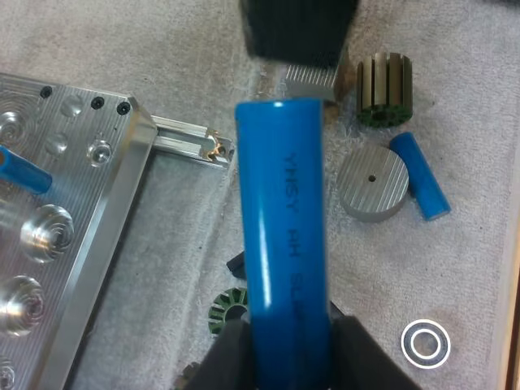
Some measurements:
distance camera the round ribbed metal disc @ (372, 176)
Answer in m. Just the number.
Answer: 0.336
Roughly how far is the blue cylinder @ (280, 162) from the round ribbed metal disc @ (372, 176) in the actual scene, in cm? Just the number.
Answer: 26.4
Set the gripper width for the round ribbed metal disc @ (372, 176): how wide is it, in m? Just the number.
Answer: 0.046
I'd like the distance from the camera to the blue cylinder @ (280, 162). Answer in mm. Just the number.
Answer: 82
